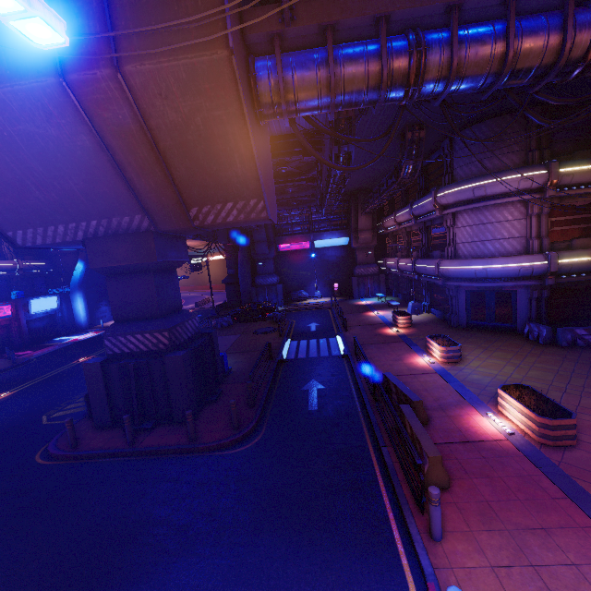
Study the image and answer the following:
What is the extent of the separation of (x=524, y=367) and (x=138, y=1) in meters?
18.2

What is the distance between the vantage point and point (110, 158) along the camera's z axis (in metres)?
8.84

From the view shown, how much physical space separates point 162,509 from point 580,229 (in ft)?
77.0

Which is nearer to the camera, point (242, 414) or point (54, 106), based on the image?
point (54, 106)

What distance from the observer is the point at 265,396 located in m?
13.0

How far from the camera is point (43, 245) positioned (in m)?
11.8

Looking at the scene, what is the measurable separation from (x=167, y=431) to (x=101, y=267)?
265 inches

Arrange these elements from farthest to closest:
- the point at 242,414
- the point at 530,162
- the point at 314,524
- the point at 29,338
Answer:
the point at 29,338 → the point at 530,162 → the point at 242,414 → the point at 314,524

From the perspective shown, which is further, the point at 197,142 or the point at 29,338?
the point at 29,338

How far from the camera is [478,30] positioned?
8414 millimetres

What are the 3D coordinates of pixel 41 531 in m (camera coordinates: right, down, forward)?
(-6.33, 5.87, 7.36)

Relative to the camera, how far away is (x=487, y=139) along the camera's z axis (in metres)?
10.2

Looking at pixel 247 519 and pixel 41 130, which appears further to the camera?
pixel 41 130

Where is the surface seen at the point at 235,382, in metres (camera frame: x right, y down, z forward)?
(-3.03, 4.38, 14.82)

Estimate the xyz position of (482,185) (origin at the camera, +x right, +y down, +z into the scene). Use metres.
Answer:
(10.47, -6.18, 16.55)

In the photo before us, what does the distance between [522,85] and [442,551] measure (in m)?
13.1

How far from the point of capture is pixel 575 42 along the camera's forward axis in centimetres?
833

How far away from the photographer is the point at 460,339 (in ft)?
58.3

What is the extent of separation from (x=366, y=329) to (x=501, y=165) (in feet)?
42.6

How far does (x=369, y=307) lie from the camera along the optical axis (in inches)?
1188

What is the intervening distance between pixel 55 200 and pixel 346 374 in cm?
1377

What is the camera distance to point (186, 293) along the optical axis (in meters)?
75.6

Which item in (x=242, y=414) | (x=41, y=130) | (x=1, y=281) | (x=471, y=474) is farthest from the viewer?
(x=1, y=281)
